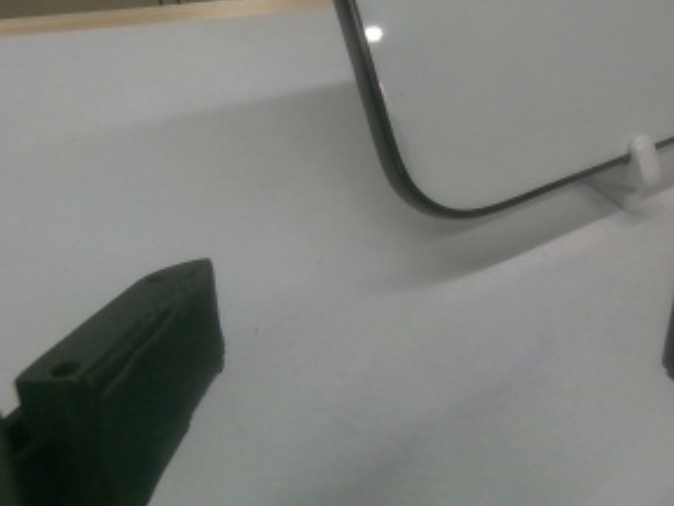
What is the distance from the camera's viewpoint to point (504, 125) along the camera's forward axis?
204 mm

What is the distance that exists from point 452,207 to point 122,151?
0.583 feet

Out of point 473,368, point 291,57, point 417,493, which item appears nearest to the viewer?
point 417,493

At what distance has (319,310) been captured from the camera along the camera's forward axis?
0.662ft

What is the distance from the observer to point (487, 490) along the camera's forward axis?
0.499 feet

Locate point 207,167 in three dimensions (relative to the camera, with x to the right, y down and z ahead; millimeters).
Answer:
(-65, -43, 265)

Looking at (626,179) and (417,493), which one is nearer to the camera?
(417,493)

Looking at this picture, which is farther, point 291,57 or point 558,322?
point 291,57

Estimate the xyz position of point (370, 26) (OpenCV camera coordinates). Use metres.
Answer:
(0.013, -0.082, 0.183)

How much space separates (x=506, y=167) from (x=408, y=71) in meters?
0.06

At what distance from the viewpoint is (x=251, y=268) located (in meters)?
0.22

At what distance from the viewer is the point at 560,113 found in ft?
0.70

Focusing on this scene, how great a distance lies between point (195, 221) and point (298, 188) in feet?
0.17

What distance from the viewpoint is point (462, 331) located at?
0.19 metres

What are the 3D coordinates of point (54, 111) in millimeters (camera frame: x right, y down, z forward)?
(-156, -79, 300)

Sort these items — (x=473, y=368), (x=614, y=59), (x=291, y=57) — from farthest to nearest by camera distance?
(x=291, y=57) > (x=614, y=59) > (x=473, y=368)

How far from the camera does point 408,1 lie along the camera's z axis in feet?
0.62

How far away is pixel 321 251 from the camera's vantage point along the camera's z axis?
8.81 inches

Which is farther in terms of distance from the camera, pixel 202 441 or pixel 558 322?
pixel 558 322

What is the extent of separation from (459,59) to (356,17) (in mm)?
45

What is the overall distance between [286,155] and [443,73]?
0.10 metres

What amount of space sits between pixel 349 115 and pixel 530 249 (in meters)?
0.14

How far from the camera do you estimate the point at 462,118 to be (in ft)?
0.65
